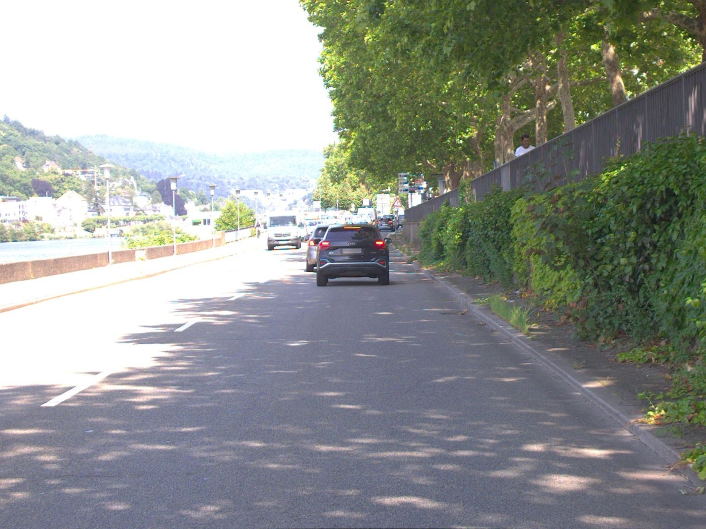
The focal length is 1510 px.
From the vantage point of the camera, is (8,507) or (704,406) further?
(704,406)

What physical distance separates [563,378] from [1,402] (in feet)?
17.1

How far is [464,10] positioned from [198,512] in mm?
20582

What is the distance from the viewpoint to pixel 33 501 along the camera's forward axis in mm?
8326

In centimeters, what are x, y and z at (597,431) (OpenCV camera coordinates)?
(177, 120, 1091)

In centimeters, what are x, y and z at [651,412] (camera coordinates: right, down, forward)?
(221, 109, 1114)

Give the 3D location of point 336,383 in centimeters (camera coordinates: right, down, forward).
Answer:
(-15, 112, 1428)

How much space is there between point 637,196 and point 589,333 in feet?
10.1

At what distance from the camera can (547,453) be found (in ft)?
32.1

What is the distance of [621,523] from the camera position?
7.64 m

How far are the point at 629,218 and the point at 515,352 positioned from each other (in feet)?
10.2

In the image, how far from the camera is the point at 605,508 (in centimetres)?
796

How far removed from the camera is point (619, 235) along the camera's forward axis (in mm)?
16213

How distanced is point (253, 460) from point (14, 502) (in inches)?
75.5

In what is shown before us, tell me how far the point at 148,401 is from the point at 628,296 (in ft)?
17.5

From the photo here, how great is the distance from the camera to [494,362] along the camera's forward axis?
53.6ft

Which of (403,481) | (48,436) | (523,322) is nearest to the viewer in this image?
(403,481)

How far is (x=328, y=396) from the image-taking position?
13.2 metres

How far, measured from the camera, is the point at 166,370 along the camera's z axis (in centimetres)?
1578

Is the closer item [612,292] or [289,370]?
[289,370]

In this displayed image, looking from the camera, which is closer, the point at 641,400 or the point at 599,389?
the point at 641,400

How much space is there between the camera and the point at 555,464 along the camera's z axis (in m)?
9.50

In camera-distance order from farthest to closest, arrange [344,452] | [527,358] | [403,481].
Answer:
1. [527,358]
2. [344,452]
3. [403,481]
